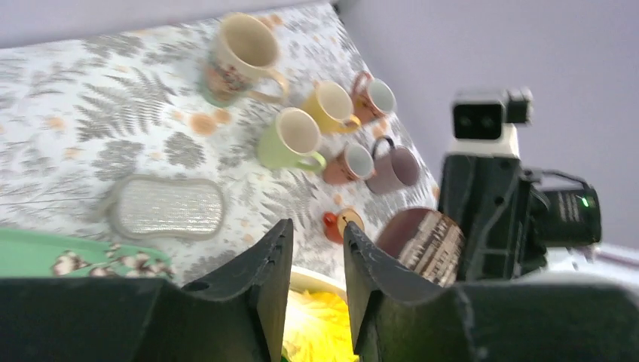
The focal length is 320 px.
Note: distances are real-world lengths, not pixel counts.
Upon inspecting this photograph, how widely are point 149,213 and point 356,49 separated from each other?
2.163 ft

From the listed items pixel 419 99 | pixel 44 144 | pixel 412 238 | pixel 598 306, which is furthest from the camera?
pixel 419 99

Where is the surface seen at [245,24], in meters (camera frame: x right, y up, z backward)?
(-0.113, 0.239, -0.482)

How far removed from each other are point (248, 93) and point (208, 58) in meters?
0.084

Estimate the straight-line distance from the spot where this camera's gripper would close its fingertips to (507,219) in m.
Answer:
0.184

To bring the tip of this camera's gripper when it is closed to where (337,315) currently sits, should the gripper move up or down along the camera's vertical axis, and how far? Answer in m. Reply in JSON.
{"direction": "down", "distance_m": 0.173}

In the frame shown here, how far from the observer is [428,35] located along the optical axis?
795 mm

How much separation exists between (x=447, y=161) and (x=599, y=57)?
22.89 inches

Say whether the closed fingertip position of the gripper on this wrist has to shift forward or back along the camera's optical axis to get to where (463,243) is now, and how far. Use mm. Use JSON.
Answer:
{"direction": "forward", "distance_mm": 79}

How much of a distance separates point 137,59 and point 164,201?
0.771 feet

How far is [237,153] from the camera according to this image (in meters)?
0.559

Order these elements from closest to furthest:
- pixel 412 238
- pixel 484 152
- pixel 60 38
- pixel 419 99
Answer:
pixel 412 238
pixel 484 152
pixel 60 38
pixel 419 99

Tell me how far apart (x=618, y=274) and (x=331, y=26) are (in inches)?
29.36

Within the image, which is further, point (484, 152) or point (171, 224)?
point (171, 224)

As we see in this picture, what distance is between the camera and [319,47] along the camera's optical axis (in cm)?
76.7

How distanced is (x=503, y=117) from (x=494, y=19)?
563mm

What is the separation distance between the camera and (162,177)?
1.514 ft

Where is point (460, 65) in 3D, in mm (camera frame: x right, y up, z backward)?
(338, 288, -784)

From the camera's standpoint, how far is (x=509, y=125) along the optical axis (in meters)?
0.276

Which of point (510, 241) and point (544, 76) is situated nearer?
point (510, 241)

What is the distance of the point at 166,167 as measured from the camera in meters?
0.483

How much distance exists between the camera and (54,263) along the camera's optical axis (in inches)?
14.64

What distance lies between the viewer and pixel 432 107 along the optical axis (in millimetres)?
877

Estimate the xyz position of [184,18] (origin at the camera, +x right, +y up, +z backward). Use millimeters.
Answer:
(-241, 294, -569)

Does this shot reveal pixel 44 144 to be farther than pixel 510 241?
Yes

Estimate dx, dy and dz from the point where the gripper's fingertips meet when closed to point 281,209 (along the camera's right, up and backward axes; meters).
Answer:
(-0.068, -0.025, -0.427)

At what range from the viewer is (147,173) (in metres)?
0.463
